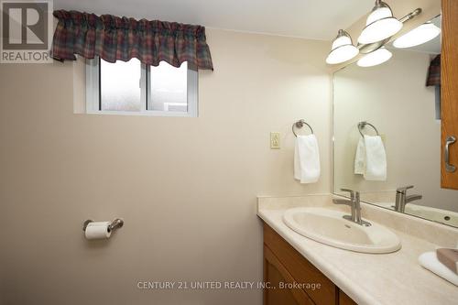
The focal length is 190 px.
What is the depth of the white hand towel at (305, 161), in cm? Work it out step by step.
Opposite edges: (307, 134), (307, 183)
Physical size ≈ 33.6 cm
Apparent size = 183 - 134 = 49 px
Depth = focal length * physical size / apparent size = 190 * 33.6 / 49 = 130.3 cm
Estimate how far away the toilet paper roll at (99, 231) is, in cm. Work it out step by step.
Opposite edges: (84, 232), (111, 231)
Physical size ≈ 15.7 cm
Apparent size = sqrt((111 - 84)^2 + (232 - 231)^2) = 27 px
Depth = focal length * physical size / apparent size = 190 * 15.7 / 27 = 110.5 cm
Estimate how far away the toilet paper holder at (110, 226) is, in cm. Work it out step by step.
Opposite edges: (82, 226), (123, 224)
Physical size ≈ 24.7 cm
Apparent size = sqrt((123 - 82)^2 + (226 - 224)^2) = 41 px
Depth = focal length * physical size / apparent size = 190 * 24.7 / 41 = 114.5 cm
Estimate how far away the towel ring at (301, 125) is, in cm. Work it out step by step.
Opposite edges: (292, 131), (312, 128)
Physical size ≈ 15.1 cm
Apparent size = sqrt((312 - 292)^2 + (131 - 128)^2) = 20 px
Depth = focal length * physical size / apparent size = 190 * 15.1 / 20 = 143.4 cm
